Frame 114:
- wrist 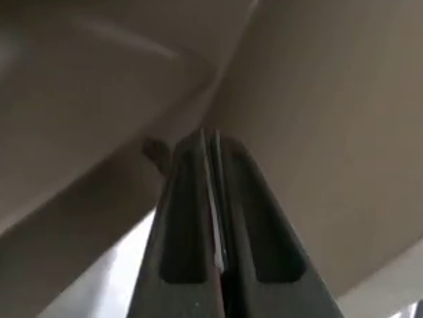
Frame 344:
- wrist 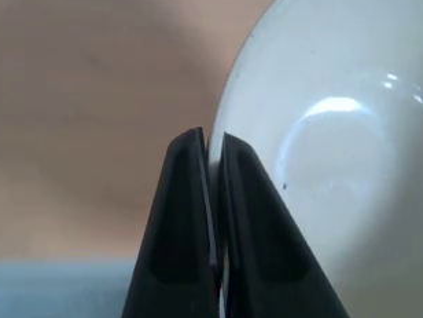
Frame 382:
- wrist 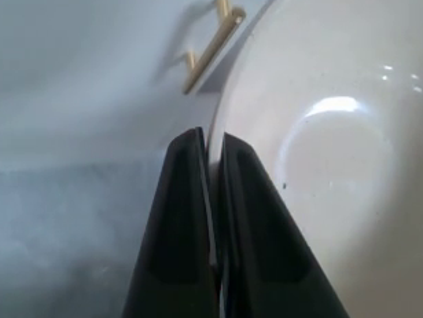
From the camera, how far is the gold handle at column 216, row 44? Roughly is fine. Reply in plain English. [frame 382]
Somewhere near 34 cm.
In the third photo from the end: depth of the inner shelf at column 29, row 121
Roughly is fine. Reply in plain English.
40 cm, roughly.
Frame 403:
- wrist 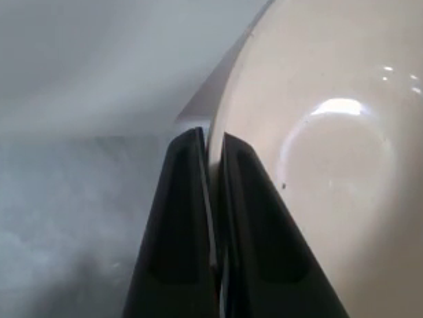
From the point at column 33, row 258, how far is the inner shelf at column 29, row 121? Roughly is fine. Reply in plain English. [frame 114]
approx 27 cm
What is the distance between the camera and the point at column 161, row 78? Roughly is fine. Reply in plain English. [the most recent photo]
I'd estimate 49 cm.
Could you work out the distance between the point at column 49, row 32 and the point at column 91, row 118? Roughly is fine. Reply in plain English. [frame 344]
Looks like 6 cm.
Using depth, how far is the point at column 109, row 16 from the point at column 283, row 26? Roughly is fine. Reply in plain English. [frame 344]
Roughly 15 cm in a straight line.
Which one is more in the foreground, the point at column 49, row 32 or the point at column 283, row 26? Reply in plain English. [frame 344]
The point at column 283, row 26 is closer.
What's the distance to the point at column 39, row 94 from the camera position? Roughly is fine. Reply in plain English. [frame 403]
The depth is 47 cm.
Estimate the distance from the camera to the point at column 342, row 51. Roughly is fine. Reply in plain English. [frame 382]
The camera is 17 cm from the point at column 342, row 51.
